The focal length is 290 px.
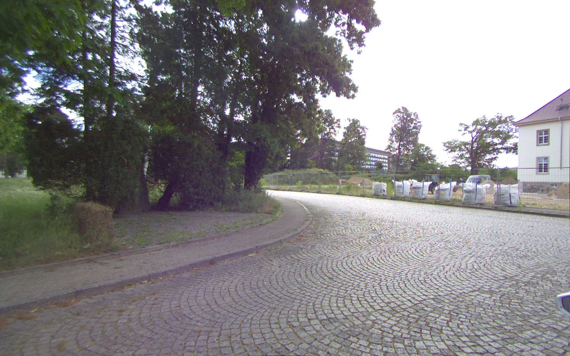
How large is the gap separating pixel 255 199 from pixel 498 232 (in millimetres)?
9126

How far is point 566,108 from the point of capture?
3966 centimetres

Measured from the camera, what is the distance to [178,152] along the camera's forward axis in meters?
11.6

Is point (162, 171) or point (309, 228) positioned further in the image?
point (162, 171)

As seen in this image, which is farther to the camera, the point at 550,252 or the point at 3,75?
the point at 3,75

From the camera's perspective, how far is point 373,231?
8447 millimetres

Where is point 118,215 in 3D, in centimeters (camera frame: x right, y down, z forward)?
(-580, 117, 1007)

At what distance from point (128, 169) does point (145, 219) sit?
168 centimetres

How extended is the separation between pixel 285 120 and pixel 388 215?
39.3 feet

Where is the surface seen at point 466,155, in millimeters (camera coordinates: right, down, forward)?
(47263, -6340, 76913)

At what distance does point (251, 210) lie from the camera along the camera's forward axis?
12108 mm

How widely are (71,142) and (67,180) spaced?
1.12 metres

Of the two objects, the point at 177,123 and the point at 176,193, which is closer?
the point at 176,193

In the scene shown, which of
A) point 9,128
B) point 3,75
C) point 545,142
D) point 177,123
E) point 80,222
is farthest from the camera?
point 545,142

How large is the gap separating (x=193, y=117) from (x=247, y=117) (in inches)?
405

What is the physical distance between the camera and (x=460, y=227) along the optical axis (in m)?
8.94

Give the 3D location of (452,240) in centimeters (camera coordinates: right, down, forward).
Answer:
(411, 143, 727)

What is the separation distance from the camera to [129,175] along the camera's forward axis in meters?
9.98

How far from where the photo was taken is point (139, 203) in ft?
39.3

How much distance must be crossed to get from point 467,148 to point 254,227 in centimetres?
8109

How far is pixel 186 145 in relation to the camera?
1178cm

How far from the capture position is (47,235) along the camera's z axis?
17.9 ft

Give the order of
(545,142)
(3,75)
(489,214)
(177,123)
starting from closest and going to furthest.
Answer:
(3,75), (489,214), (177,123), (545,142)
